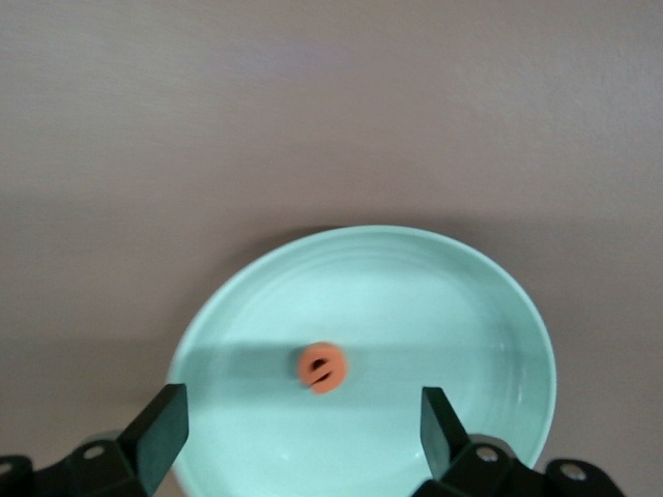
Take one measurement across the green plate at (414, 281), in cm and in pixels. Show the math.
Physical size ≈ 18.7 cm
Edge pixels: (172, 361), (554, 361)
Size in the image = 554 - 172 = 382 px
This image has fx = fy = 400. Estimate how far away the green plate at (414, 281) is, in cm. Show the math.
Depth = focal length · physical size / size in the image = 400 · 18.7 / 382 = 19.6 cm
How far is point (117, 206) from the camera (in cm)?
19.2
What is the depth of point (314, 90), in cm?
18.8
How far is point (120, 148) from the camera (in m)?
0.186
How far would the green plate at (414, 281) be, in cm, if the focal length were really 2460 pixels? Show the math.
Depth = focal length · physical size / size in the image = 2460 · 18.7 / 382 = 120.4 cm
